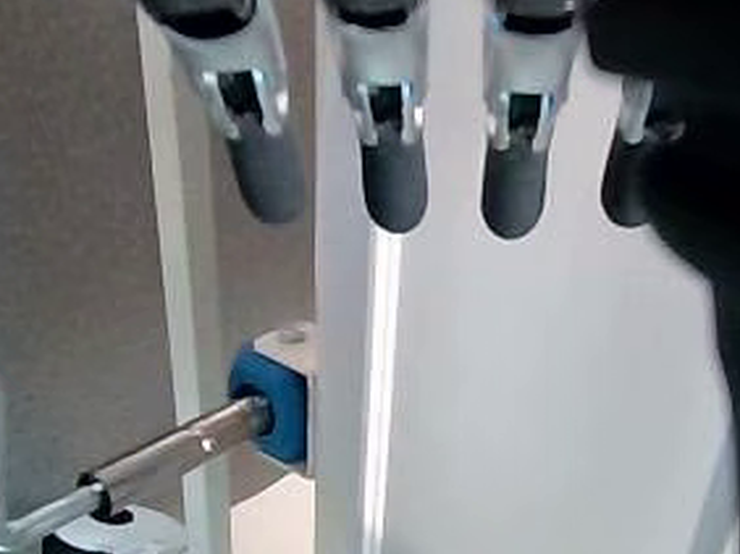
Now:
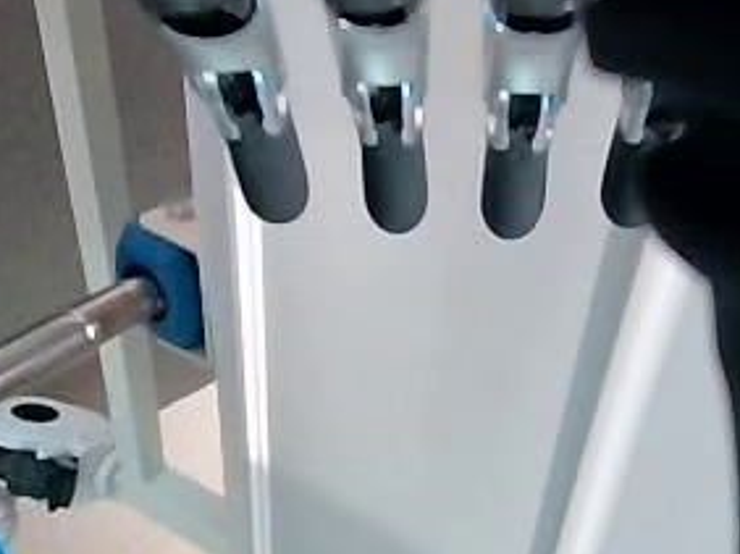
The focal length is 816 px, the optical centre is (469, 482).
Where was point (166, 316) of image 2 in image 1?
[272, 431]
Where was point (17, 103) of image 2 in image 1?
[118, 231]
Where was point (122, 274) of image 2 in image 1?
[234, 393]
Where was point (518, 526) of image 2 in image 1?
out of view
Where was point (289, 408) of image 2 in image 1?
[407, 518]
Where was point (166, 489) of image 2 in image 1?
out of view
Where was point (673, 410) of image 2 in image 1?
out of view
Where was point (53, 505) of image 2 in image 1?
out of view
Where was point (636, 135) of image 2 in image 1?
on the gripper
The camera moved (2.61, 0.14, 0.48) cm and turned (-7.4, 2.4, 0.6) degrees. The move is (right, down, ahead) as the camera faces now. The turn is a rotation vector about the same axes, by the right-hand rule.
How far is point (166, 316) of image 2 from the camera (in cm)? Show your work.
Match in image 1: (272, 431)
Lens distortion: small
With the camera's turn undone = (272, 431) rotated by (7.4, -2.4, -0.6) degrees = (231, 325)
Parallax in x = 231 - 166 = 65 px
Pixels from centre = 231 - 469 = -238 px
Depth = (focal length × move right - pixels from centre × move ahead) / parallax = (816 × 2.61 - (-238) × 0.48) / 65 = (2129.76 - (-114.24)) / 65 = 2244 / 65 = 34.5 cm
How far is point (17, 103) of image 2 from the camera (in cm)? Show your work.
Match in image 1: (118, 231)
Lens distortion: small
With the camera's turn undone = (118, 231) rotated by (7.4, -2.4, -0.6) degrees = (54, 108)
Parallax in x = 54 - 17 = 37 px
Pixels from centre = 54 - 469 = -415 px
Depth = (focal length × move right - pixels from centre × move ahead) / parallax = (816 × 2.61 - (-415) × 0.48) / 37 = (2129.76 - (-199.2)) / 37 = 2328.96 / 37 = 62.9 cm
